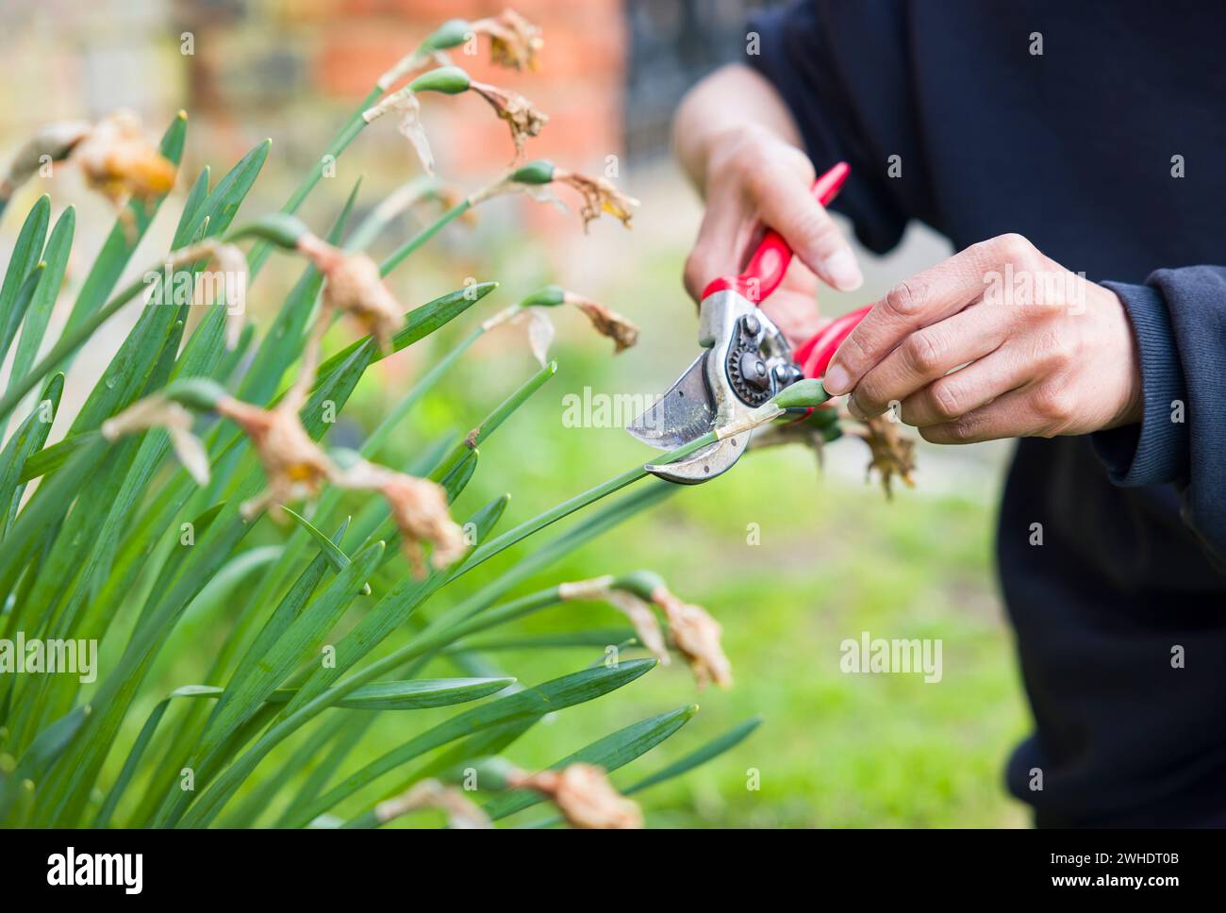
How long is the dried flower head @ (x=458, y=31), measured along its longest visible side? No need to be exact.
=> That's around 7 centimetres.
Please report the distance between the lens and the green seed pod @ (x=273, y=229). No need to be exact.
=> 56 centimetres.
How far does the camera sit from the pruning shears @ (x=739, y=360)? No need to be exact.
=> Roughly 83 centimetres from the viewpoint.
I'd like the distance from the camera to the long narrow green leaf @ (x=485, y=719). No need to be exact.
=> Estimated at 67 centimetres.
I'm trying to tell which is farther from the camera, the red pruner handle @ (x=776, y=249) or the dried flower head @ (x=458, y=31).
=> The red pruner handle is deeper.
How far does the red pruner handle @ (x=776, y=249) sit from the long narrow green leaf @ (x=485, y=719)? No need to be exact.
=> Approximately 31 centimetres.
